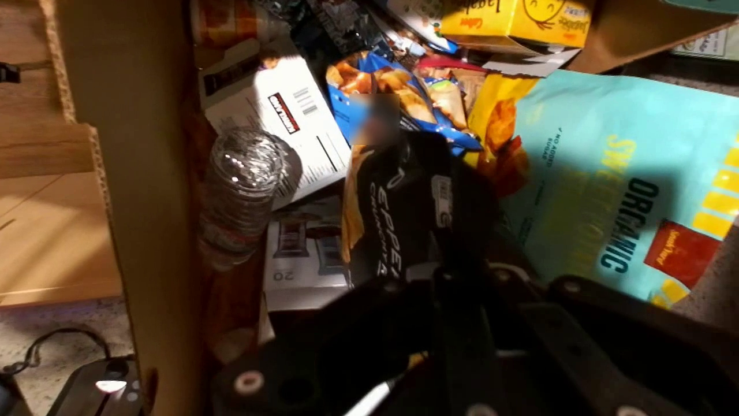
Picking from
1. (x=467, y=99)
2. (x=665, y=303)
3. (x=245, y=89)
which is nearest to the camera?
(x=665, y=303)

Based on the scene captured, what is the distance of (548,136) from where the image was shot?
15.28 inches

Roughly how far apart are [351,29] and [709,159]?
1.133ft

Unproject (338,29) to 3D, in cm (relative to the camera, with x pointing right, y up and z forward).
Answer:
(-3.7, 19.4, 46.0)

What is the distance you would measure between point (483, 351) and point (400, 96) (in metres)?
0.352

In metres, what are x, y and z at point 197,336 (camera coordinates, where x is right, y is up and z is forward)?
(-0.201, -0.147, 0.487)

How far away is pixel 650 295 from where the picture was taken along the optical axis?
1.131 ft

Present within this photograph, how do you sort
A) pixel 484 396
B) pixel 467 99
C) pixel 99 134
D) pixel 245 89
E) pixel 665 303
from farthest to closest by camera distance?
pixel 467 99
pixel 245 89
pixel 665 303
pixel 99 134
pixel 484 396

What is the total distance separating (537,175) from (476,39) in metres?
0.149

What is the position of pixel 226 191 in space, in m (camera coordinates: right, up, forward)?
(-0.139, 0.016, 0.404)

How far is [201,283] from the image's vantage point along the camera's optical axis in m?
0.501

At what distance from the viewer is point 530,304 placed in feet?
0.345

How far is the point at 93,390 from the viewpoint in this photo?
574mm

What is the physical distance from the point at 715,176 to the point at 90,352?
0.775 meters

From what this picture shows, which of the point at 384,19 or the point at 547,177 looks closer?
the point at 547,177

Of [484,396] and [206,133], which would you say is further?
[206,133]

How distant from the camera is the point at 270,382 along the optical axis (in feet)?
0.279

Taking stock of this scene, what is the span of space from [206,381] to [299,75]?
15.36 inches

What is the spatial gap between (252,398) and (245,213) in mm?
355

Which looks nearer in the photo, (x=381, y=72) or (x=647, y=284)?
(x=647, y=284)

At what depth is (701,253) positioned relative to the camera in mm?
306

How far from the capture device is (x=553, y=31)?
390mm

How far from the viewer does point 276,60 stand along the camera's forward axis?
415 mm
